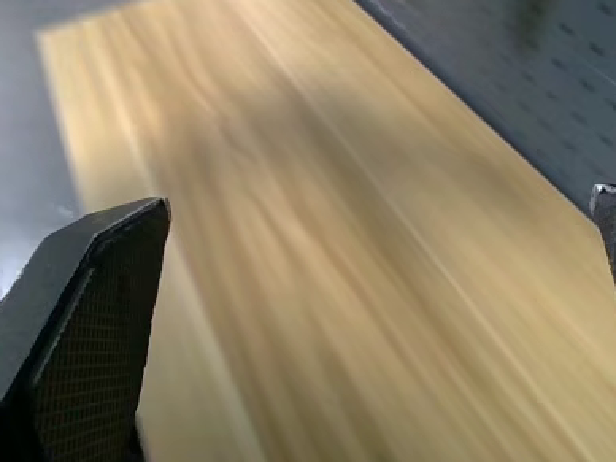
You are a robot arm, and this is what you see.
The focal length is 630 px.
Checking: how far is the spot at pixel (585,96) from my camera right now?
14.6 inches
How far is the spot at pixel (94,350) from me, looking through this camera?
2.9 inches
From where this photo was taken, how far away is the spot at pixel (537,26)?
14.8 inches
Between the spot at pixel (81,338) and the spot at pixel (323,145), which is further from where the shot was taken?
the spot at pixel (323,145)
Is the spot at pixel (34,267) further back in the scene than the spot at pixel (305,297)? Yes or no?
no
